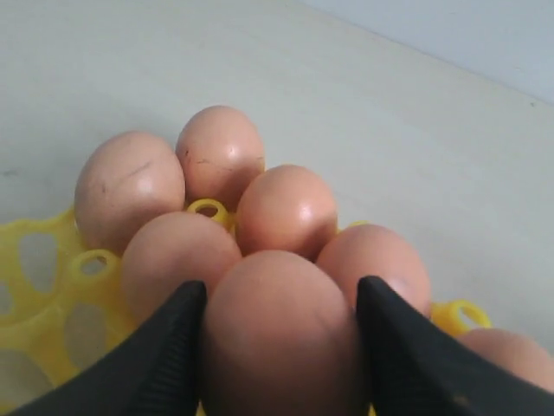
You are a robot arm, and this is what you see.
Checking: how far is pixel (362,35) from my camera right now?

Approx. 41.9 cm

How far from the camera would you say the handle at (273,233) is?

I can't find the handle in this picture.

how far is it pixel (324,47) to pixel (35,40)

Approx. 25.2 cm

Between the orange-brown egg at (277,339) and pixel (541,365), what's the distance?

Approx. 8.5 cm

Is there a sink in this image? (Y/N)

N

